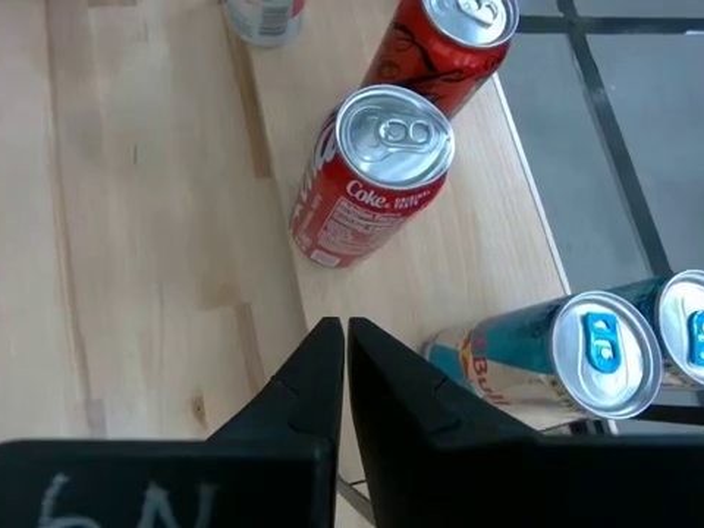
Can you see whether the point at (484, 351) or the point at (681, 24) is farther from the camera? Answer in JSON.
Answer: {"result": "point at (681, 24)"}
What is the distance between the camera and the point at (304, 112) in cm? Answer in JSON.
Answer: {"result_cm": 34.8}
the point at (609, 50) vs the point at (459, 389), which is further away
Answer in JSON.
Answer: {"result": "point at (609, 50)"}
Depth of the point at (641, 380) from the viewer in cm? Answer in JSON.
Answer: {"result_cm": 20.7}
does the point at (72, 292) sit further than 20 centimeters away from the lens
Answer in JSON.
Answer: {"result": true}
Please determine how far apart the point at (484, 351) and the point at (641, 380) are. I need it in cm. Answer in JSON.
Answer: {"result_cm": 6.5}
